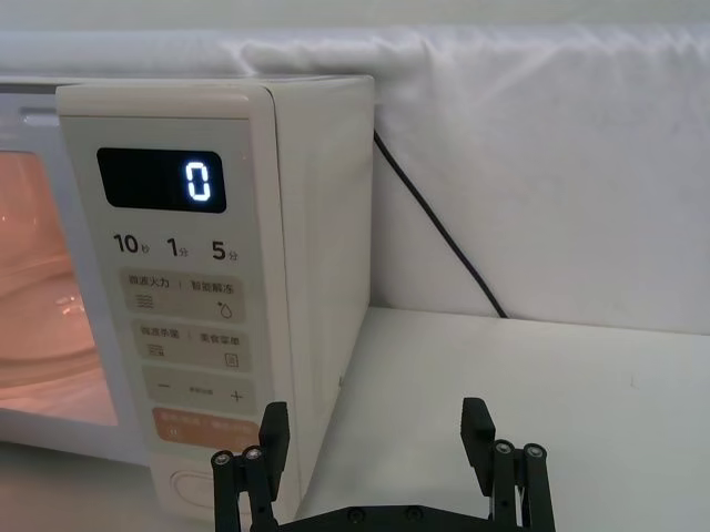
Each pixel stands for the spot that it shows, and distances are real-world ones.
- Distance between the spot at (430,228) and the spot at (469,344) please
- roughly 12.9cm
- For this image, determine the depth of the spot at (29,398).
- roughly 29.7cm
- what's the gap in depth from the spot at (164,391) to the spot at (622,472)
- roughly 9.1cm
- Checking: how far is the spot at (469,344) from my camera right now?
- roughly 45.8cm
- What's the distance to the spot at (31,256) from the camera position?
- roughly 50.1cm
